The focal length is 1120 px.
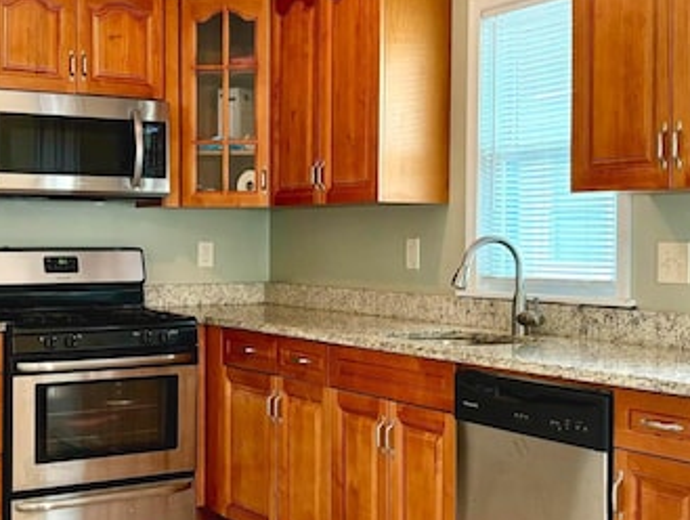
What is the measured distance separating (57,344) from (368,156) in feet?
4.43

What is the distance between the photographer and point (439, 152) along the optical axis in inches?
167

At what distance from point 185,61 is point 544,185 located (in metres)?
1.72

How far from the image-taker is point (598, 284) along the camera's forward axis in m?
3.62

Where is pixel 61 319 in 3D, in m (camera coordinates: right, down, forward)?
(-1.09, 0.23, 4.24)

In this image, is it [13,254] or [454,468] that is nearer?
[454,468]

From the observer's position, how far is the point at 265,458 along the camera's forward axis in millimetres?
4179

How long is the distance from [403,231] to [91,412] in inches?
55.6

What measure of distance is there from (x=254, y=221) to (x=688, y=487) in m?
3.05

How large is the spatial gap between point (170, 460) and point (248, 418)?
39 cm

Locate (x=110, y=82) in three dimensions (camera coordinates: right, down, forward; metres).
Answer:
(-0.97, -0.73, 4.56)

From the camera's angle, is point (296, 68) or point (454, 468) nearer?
point (454, 468)

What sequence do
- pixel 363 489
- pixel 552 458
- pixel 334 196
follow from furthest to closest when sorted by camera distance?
pixel 334 196, pixel 363 489, pixel 552 458

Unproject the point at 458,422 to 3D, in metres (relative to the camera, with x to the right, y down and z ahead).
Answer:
(0.32, 0.47, 3.22)

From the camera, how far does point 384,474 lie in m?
3.54

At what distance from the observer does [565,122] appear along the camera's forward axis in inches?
149

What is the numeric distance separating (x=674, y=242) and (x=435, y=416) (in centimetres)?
86

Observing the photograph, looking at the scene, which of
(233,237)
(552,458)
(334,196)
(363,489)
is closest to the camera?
(552,458)

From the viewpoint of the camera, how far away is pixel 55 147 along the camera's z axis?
4379 mm

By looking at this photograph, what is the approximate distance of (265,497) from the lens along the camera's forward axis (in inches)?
164

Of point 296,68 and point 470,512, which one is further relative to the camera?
point 296,68

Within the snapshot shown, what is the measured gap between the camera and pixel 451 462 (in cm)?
326

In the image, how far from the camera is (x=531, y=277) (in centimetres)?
388
